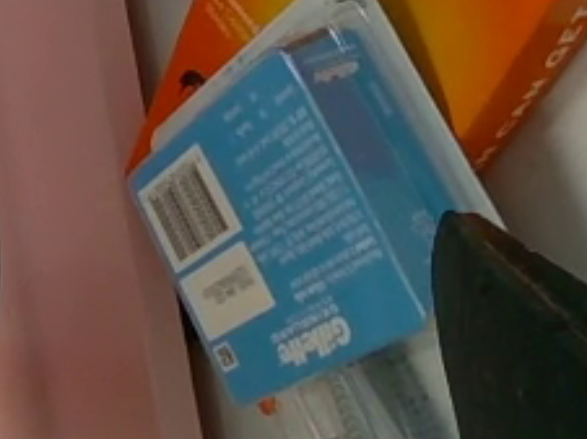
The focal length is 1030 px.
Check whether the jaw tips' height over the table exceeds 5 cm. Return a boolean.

True.

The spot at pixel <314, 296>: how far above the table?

4.6 cm.

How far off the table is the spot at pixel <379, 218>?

4.5 cm.

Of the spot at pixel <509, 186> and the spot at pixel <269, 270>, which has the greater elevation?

The spot at pixel <269, 270>.

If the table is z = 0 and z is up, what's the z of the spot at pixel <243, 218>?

5.0 cm.

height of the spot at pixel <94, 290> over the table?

2.8 cm.

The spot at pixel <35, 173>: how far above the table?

2.8 cm.

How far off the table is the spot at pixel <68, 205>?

2.8 cm.

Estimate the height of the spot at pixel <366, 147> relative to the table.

4.2 cm.

